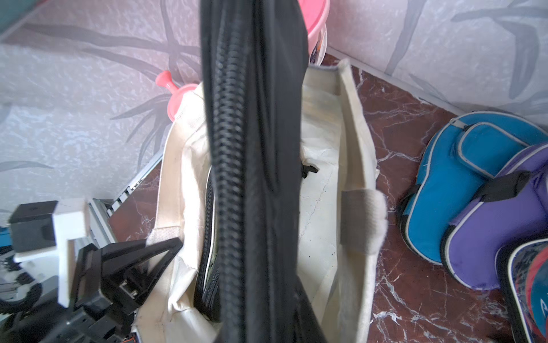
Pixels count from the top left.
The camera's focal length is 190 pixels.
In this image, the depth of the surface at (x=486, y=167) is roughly 31.1 cm.
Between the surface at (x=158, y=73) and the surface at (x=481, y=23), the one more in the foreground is the surface at (x=481, y=23).
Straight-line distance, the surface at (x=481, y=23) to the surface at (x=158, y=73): 63.8 cm.
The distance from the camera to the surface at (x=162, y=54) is 46.8 cm.
